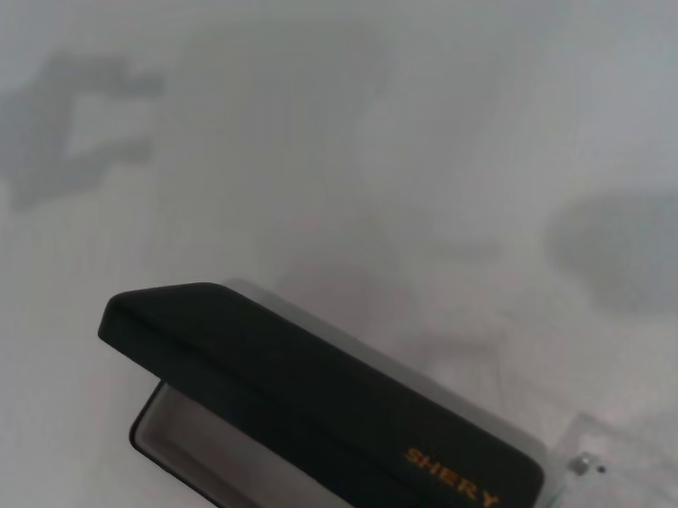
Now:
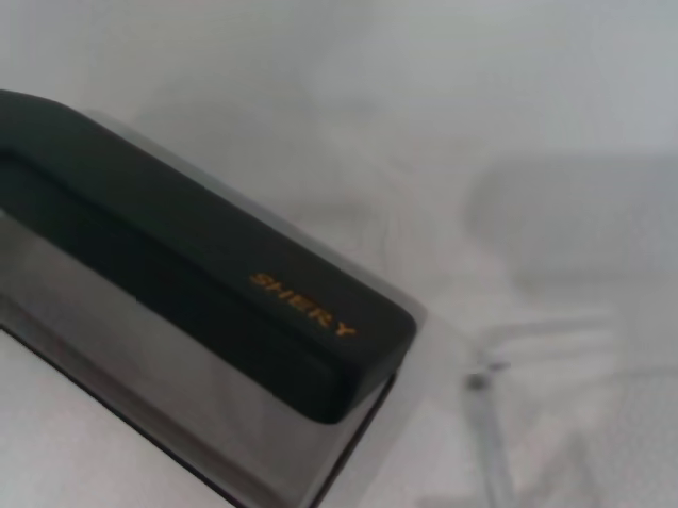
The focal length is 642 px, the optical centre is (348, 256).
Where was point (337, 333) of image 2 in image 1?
[485, 505]
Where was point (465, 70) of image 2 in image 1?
[557, 220]
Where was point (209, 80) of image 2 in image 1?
[331, 243]
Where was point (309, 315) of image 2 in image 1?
[458, 489]
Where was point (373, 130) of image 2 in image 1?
[479, 280]
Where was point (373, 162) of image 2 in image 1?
[482, 309]
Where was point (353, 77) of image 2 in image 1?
[457, 232]
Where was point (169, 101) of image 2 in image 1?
[300, 264]
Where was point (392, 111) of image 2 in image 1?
[494, 261]
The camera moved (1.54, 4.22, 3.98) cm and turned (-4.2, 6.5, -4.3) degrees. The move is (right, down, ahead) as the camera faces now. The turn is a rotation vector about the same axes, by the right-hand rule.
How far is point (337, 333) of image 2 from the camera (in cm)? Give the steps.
Match in image 1: (485, 505)
Lens distortion: small
With the camera's turn undone = (485, 505) rotated by (4.2, -6.5, 4.3) degrees = (391, 455)
Parallax in y = 455 − 333 = 122 px
Pixels from centre = 455 − 256 = 199 px
Depth = (focal length × move down − pixels from centre × move ahead) / parallax = (642 × 4.22 − 199 × 3.98) / 122 = (2709.24 − 792.02) / 122 = 1917.22 / 122 = 15.7 cm
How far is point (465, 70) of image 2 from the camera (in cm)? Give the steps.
Match in image 1: (557, 220)
Lens distortion: small
With the camera's turn undone = (557, 220) rotated by (4.2, -6.5, 4.3) degrees = (484, 187)
Parallax in y = 187 − 70 = 117 px
Pixels from centre = 187 − 256 = -69 px
Depth = (focal length × move down − pixels from centre × move ahead) / parallax = (642 × 4.22 − (-69) × 3.98) / 117 = (2709.24 − (-274.62)) / 117 = 2983.86 / 117 = 25.5 cm
